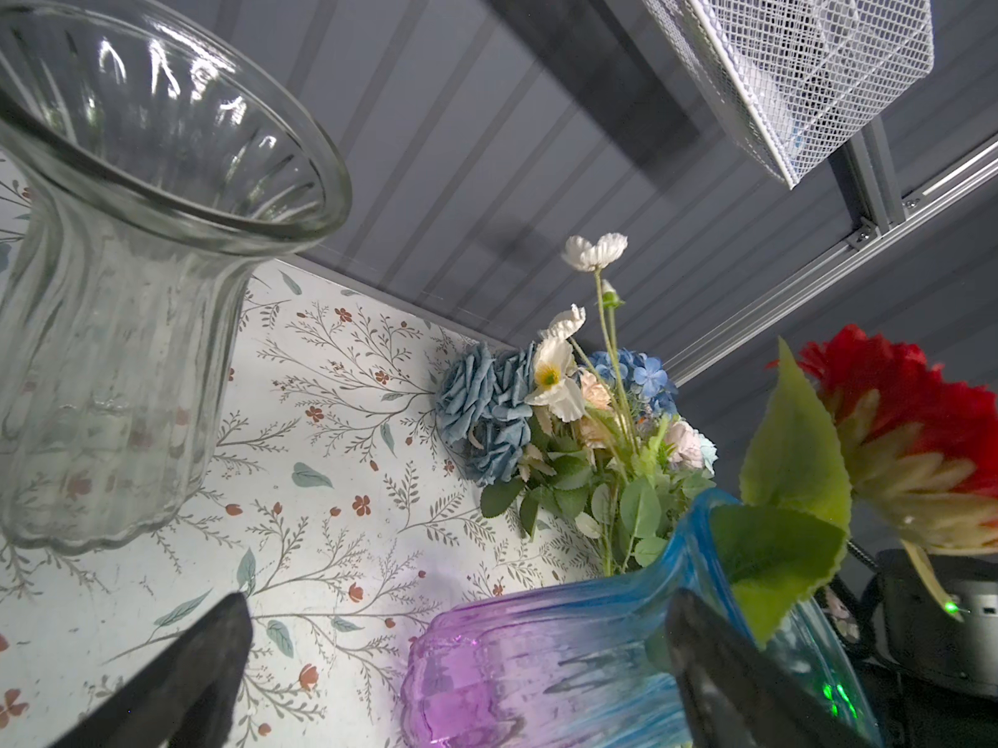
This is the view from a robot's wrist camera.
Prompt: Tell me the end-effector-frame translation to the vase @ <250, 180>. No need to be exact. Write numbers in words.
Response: Left by seventy-seven millimetres, up by seventy-eight millimetres, forward by one hundred fourteen millimetres

